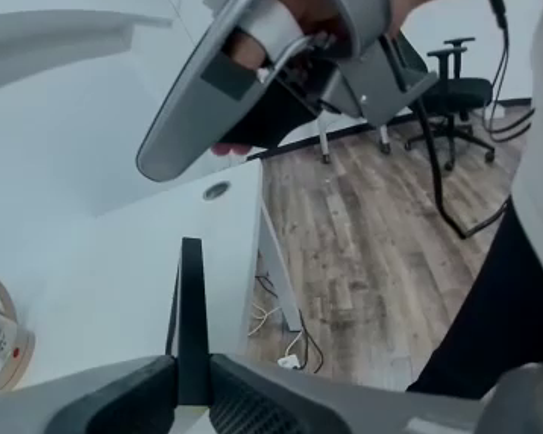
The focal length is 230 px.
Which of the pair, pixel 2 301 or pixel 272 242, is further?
pixel 272 242

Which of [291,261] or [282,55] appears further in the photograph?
[291,261]

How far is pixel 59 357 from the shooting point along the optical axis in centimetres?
21.4

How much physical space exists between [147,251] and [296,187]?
155.2 centimetres

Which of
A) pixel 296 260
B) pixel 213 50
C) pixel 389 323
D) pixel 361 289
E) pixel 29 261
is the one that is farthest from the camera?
pixel 296 260

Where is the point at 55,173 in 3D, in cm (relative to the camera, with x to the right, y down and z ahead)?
(-66.2, -16.7, 51.2)

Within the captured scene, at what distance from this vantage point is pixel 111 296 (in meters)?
0.303

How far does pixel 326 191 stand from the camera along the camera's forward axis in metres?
1.693

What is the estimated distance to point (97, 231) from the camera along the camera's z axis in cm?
53.0

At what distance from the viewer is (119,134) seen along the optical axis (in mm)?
862

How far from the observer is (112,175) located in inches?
30.42

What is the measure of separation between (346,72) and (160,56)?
71.54 inches

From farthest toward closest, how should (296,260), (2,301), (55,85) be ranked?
(296,260) → (55,85) → (2,301)

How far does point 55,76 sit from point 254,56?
102.3 cm

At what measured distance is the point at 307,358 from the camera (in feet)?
2.738

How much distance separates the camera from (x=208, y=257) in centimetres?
32.1

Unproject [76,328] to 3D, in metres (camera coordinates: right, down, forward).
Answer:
(-0.315, 0.187, 0.258)

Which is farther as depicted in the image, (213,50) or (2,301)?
(2,301)

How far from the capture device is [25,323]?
28.6 centimetres

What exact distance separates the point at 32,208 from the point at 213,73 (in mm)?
707

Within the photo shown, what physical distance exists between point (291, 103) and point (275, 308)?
1.036 metres

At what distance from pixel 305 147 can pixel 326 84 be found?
2.328 m

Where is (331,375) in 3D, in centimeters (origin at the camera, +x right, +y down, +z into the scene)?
(26.0, 57.6, 76.9)
